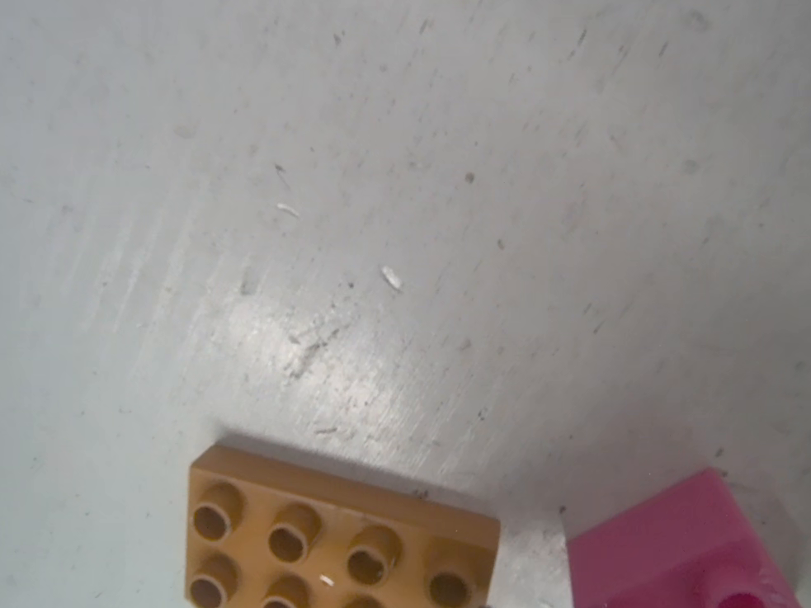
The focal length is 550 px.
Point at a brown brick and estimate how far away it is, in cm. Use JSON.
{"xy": [338, 559], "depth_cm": 11.1}
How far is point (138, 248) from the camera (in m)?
0.108
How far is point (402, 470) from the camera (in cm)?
11.0
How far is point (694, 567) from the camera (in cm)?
8.7
